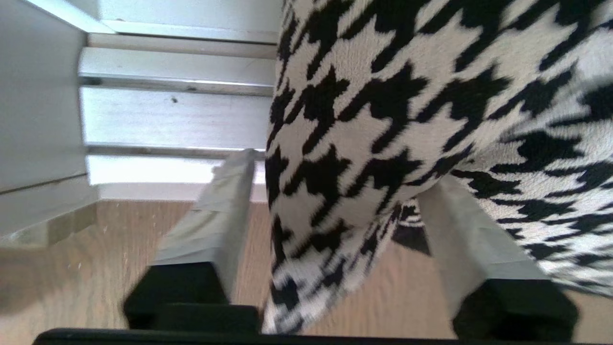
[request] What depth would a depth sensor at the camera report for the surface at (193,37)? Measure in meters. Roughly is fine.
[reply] About 0.21 meters.
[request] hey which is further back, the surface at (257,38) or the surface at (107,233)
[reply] The surface at (107,233).
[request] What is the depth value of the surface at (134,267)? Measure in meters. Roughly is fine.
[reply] About 0.29 meters.
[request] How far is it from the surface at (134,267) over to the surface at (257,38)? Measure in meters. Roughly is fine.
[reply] About 0.24 meters.
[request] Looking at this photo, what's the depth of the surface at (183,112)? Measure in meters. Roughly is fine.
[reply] About 0.21 meters.
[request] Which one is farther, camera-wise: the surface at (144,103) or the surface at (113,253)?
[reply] The surface at (113,253).
